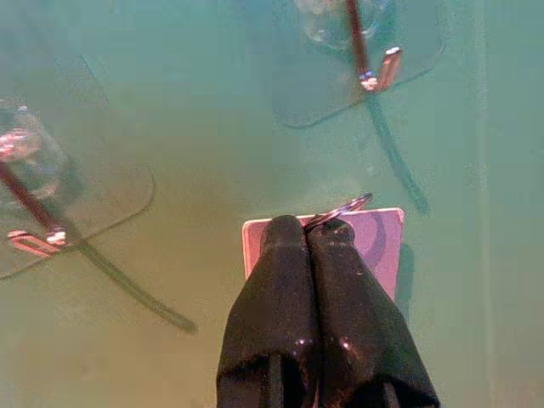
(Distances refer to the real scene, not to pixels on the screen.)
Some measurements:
the spot at (x=87, y=194) / the spot at (x=475, y=129) distance: 12.8 cm
closest to lens, the spot at (x=365, y=189) or the spot at (x=348, y=278): the spot at (x=348, y=278)
nearer to lens (the spot at (x=87, y=194) / the spot at (x=395, y=228)): the spot at (x=87, y=194)
closer: the spot at (x=475, y=129) or the spot at (x=77, y=68): the spot at (x=77, y=68)
3D distance between the spot at (x=395, y=228) and the spot at (x=502, y=30): 7.3 cm
